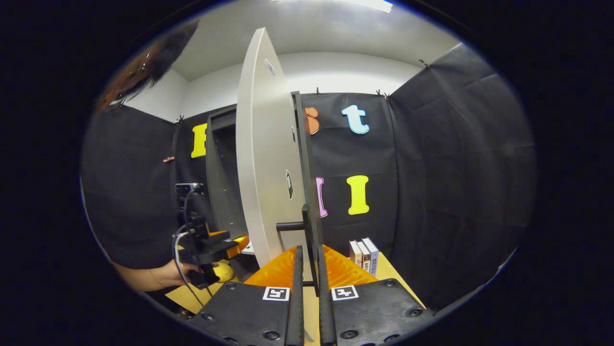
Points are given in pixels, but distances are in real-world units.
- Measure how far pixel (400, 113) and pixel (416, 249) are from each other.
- roughly 105.0 cm
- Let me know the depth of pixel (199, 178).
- It's roughly 94.2 cm from the lens.
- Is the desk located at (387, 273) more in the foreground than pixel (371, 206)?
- Yes.
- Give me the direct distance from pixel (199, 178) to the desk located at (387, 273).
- ~136.7 cm
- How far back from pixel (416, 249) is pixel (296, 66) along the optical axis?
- Pixel (296, 66) sits 39.1 cm further back.
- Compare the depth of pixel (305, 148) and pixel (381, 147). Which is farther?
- Pixel (381, 147) sits farther back.
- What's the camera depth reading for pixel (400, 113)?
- Close to 84.7 cm.
